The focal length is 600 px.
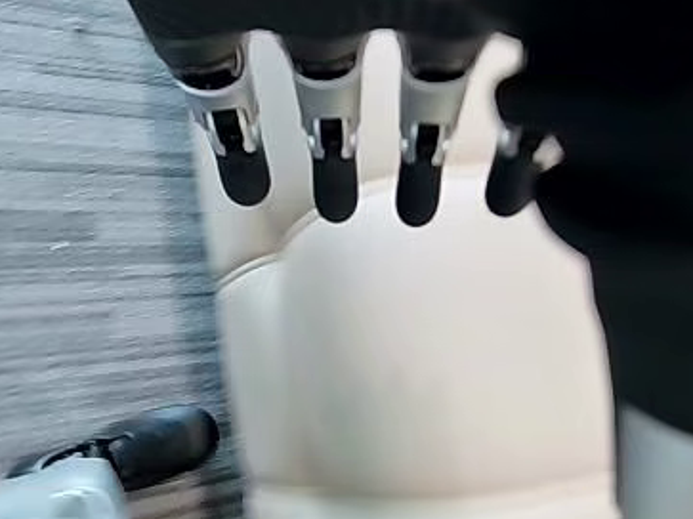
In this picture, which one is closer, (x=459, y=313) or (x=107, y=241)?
(x=459, y=313)

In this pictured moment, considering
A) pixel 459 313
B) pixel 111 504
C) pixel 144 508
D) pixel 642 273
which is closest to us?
pixel 642 273

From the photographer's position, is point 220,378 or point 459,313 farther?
point 220,378

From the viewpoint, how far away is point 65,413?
615 millimetres

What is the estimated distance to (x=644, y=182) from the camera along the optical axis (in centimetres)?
5.7

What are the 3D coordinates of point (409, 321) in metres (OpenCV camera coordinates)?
(0.038, 0.037, 0.352)

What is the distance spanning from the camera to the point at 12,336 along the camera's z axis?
24.54 inches

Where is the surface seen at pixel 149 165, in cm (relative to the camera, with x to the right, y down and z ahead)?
(-21.0, -10.1, 70.0)

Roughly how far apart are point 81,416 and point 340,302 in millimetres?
357

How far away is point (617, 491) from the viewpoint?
0.078 m

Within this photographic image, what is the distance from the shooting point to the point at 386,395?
14.19 inches

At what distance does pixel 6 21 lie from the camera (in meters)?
0.695

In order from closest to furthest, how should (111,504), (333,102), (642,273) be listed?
(642,273), (333,102), (111,504)

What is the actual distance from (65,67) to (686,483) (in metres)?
0.752

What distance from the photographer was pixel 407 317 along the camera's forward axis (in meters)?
0.352

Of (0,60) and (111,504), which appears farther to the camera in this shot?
(0,60)

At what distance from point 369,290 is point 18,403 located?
0.415 meters

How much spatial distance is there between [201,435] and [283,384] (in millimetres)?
192

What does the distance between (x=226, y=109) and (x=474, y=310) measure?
0.680 feet

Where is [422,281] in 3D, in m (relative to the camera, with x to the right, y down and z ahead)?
(0.045, 0.013, 0.348)

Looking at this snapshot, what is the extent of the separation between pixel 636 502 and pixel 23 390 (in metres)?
0.647

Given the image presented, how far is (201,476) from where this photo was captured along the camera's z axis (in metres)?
0.627

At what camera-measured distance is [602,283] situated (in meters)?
0.065
